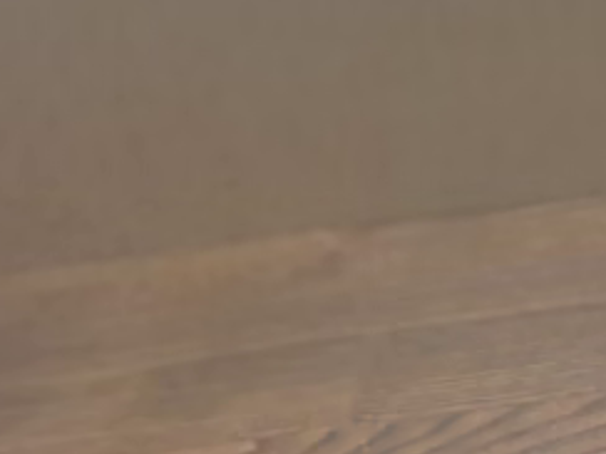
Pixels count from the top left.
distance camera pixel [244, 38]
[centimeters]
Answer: It's about 56.3 centimeters away.
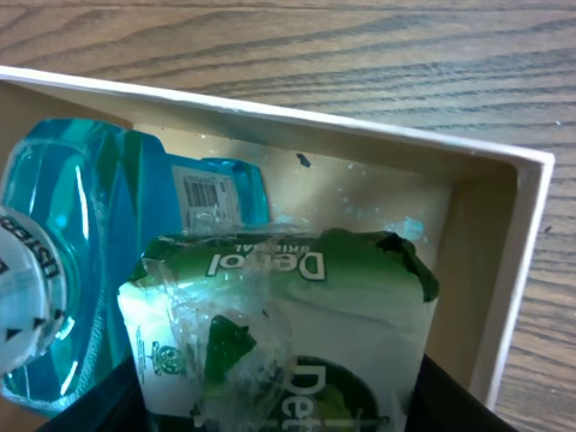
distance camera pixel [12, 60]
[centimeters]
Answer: It's about 24.6 centimeters away.
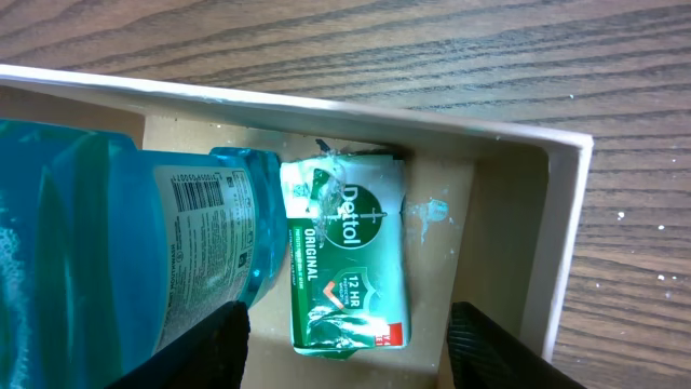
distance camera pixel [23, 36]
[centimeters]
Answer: It's about 20.9 centimeters away.
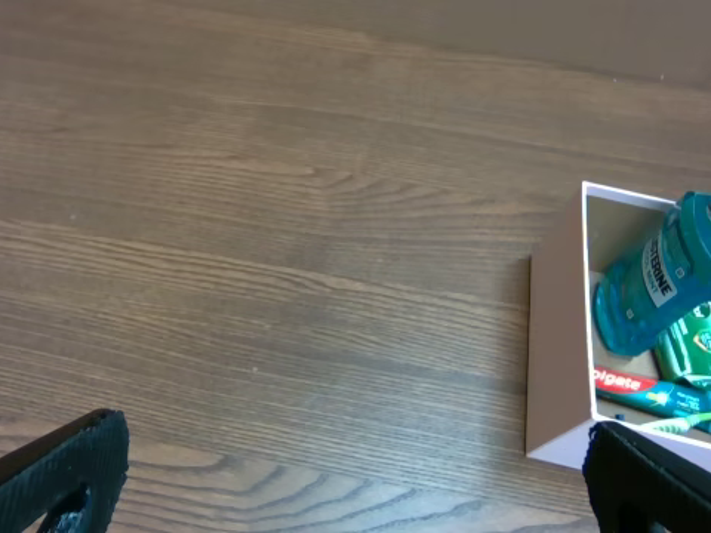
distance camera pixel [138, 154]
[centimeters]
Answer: It's about 47.6 centimeters away.
